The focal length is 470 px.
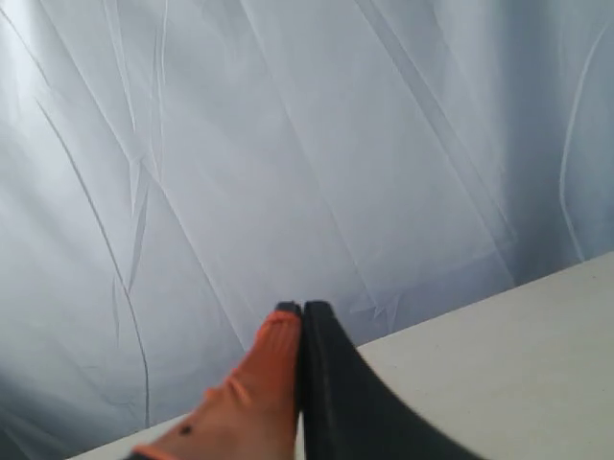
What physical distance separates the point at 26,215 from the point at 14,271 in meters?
0.111

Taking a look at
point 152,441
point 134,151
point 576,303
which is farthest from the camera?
point 134,151

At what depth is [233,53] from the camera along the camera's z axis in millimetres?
753

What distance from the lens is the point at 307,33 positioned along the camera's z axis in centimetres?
73.0

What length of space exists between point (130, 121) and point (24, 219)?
26.6cm

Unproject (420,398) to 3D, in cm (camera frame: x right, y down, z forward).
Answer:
(12.9, 21.0, 53.2)

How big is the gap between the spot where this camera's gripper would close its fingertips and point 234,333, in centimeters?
77.6

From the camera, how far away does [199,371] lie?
2.901ft

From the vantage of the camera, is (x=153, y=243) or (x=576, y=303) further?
(x=153, y=243)

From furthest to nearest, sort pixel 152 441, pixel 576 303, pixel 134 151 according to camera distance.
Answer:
pixel 134 151
pixel 152 441
pixel 576 303

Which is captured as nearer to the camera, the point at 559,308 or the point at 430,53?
the point at 559,308

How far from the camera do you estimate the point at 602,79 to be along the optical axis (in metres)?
0.720

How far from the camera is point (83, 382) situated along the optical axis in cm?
90.6

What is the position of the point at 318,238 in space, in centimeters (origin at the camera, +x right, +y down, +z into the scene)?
(2.3, 4.8, 80.3)

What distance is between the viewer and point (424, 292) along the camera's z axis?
0.807 meters

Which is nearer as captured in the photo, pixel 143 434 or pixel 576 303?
pixel 576 303

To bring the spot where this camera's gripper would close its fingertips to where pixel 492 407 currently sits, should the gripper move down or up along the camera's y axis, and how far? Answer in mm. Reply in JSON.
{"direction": "down", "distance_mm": 163}

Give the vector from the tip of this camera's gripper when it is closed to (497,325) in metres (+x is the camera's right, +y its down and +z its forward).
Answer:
(0.246, 0.115, 0.488)

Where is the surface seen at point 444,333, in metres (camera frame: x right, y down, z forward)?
(0.188, 0.167, 0.641)

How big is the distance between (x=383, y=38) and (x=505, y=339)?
0.457m

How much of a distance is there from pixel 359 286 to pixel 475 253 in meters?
0.200

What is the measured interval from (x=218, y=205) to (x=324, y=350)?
737 millimetres

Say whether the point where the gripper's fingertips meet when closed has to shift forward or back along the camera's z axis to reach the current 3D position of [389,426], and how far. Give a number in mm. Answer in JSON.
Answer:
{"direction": "back", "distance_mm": 54}

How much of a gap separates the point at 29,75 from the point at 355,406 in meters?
0.896

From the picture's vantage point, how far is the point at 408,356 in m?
0.626

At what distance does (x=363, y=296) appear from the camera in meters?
0.817

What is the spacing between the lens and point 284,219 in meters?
0.803
